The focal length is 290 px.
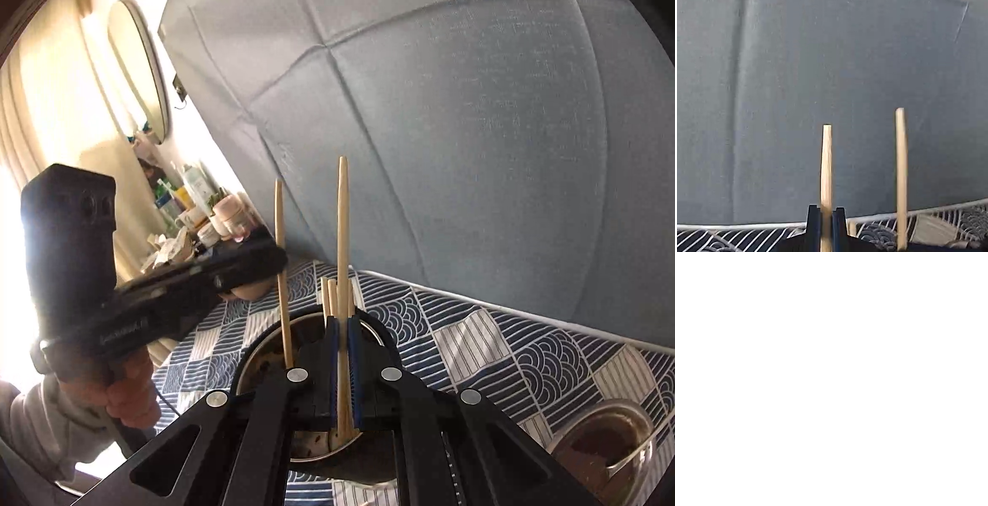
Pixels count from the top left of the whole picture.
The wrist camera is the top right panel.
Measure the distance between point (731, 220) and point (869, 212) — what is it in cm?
18.6

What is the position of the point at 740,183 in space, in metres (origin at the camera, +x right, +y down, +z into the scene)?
(-0.096, 0.059, 0.290)

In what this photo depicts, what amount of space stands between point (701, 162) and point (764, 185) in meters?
0.073

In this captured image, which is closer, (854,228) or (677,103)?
(677,103)

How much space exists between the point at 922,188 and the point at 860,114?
18.2cm

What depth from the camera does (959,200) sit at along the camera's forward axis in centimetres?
46.6

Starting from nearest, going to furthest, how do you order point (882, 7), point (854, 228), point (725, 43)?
1. point (725, 43)
2. point (882, 7)
3. point (854, 228)

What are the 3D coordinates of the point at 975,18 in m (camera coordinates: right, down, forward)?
(0.149, -0.114, 0.265)

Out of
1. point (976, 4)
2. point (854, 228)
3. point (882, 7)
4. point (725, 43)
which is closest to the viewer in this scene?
point (725, 43)

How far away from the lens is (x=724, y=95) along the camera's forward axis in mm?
231

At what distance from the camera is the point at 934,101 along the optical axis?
0.309 m

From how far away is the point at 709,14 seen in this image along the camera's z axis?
19.0cm

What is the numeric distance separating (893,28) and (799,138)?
135 mm

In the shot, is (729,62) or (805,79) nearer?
(729,62)

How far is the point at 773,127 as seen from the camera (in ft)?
0.863

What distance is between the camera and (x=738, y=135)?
25.7 cm

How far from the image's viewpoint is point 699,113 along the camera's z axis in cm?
23.1

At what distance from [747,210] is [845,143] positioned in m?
0.138

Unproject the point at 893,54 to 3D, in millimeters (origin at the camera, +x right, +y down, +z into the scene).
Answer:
(56, -66, 260)

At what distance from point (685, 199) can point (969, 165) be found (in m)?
0.392

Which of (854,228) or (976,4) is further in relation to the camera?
(854,228)

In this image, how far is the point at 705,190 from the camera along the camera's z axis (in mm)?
281

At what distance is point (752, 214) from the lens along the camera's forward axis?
12.80 inches
